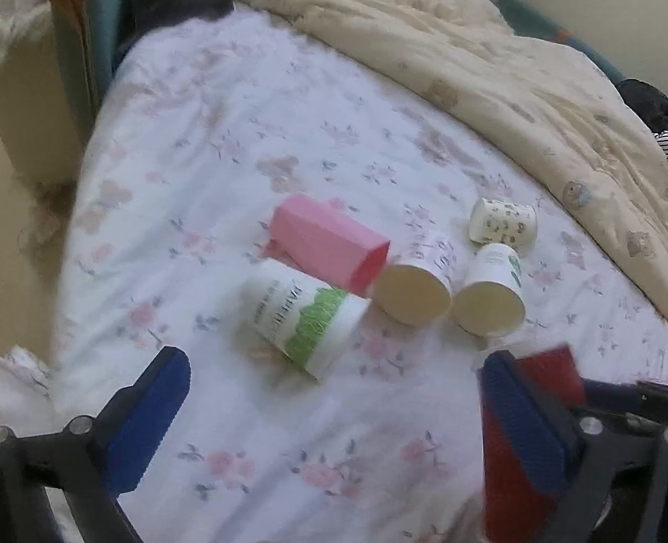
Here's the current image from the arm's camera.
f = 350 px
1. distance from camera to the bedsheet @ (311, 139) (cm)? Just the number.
42.0
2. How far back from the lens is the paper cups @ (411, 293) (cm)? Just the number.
28.8
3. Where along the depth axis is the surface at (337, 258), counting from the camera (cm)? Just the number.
26.8
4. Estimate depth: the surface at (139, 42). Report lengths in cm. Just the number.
41.6
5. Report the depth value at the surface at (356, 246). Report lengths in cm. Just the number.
26.4
